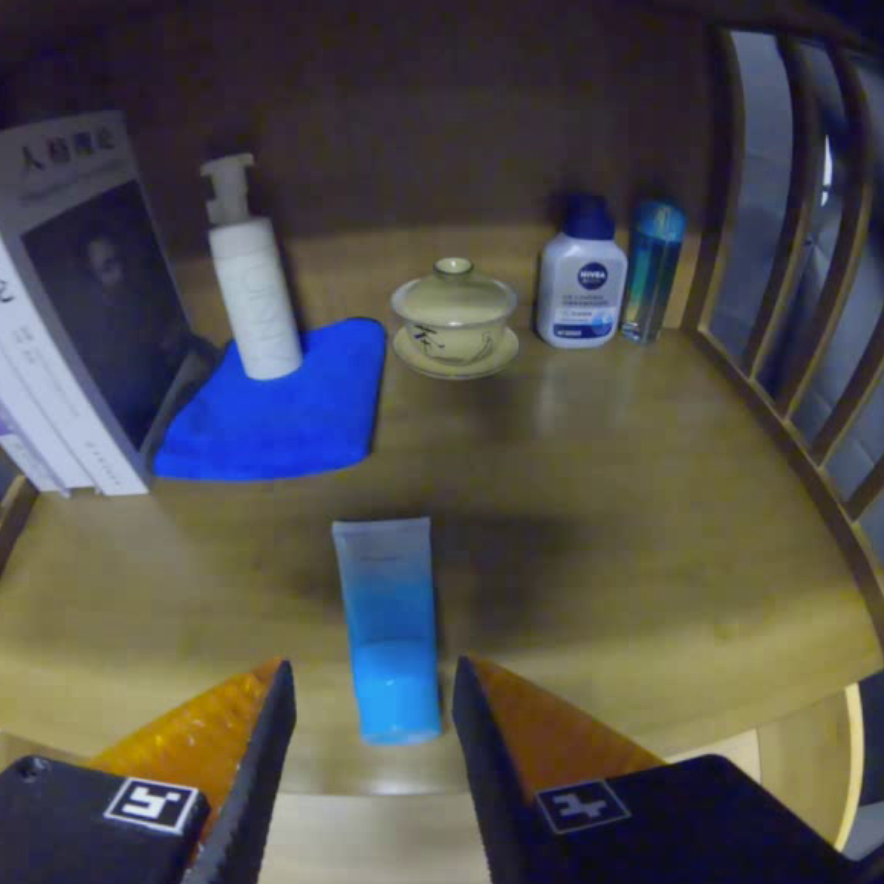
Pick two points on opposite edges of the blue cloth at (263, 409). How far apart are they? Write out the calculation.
Actual size ≈ 13.1 cm
Edge pixels: (168, 429), (378, 387)
Size in the image = √((378 - 168)² + (429 - 387)²) = 214 px
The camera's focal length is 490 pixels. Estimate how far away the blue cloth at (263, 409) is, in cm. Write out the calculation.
Distance from the camera = focal length × actual size / size in the image = 490 × 13.1 / 214 = 30.0 cm
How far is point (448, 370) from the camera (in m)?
0.31
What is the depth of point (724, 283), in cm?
28.5
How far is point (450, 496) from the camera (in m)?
0.25
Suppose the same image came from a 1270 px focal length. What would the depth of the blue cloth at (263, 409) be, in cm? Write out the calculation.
Distance from the camera = focal length × actual size / size in the image = 1270 × 13.1 / 214 = 77.7 cm
